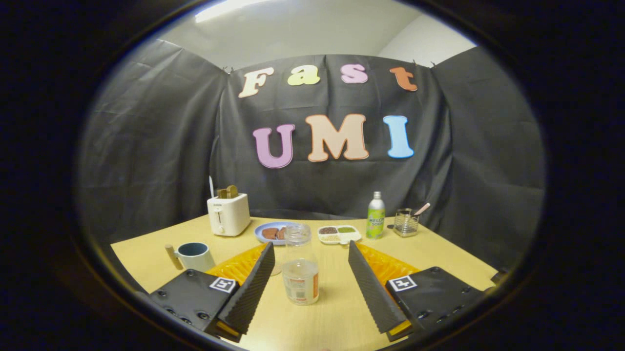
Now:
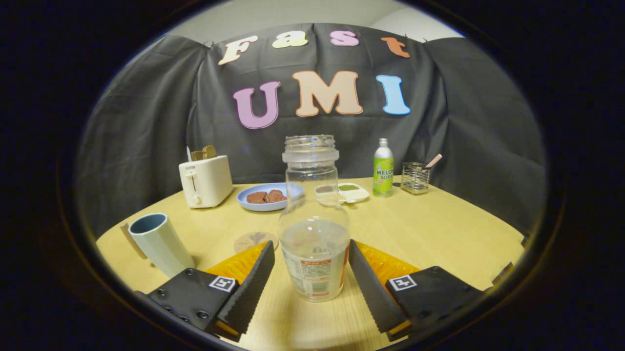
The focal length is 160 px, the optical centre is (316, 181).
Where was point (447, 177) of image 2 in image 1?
[446, 215]
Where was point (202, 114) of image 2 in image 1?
[224, 147]
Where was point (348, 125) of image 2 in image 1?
[355, 169]
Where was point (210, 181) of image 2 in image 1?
[233, 216]
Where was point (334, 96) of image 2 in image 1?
[342, 142]
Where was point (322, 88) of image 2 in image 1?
[332, 134]
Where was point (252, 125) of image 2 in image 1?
[269, 164]
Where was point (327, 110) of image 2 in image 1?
[336, 156]
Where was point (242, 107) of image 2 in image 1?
[260, 146]
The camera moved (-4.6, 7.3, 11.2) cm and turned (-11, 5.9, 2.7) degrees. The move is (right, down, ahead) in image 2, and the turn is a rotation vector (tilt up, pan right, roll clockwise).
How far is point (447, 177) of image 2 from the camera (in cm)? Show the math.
In image 1: (446, 215)
Lens distortion: too large to triangulate
Depth ≈ 72.5 cm
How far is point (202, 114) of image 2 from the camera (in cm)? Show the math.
In image 1: (224, 147)
Lens distortion: too large to triangulate
Depth ≈ 80.3 cm
